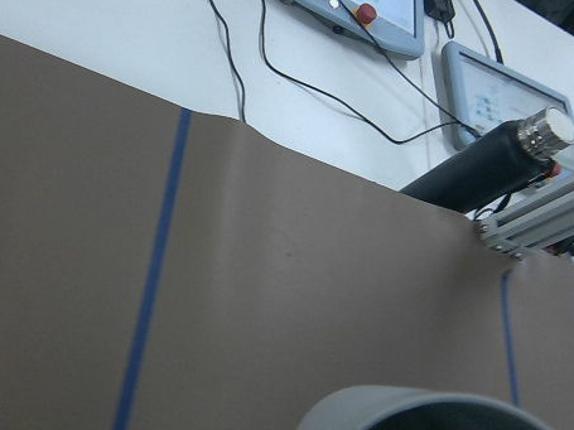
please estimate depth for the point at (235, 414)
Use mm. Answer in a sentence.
The estimated depth of the point at (235, 414) from the camera is 440 mm.
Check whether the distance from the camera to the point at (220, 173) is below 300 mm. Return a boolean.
False
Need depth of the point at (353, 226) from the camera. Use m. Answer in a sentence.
The camera is separated from the point at (353, 226) by 0.587 m.
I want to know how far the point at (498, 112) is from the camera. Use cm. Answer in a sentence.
The point at (498, 112) lies at roughly 97.5 cm from the camera.
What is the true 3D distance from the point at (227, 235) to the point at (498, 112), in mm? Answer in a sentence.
The point at (227, 235) and the point at (498, 112) are 642 mm apart.
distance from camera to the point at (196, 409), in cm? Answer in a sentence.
The z-distance from the camera to the point at (196, 409) is 42.6 cm.
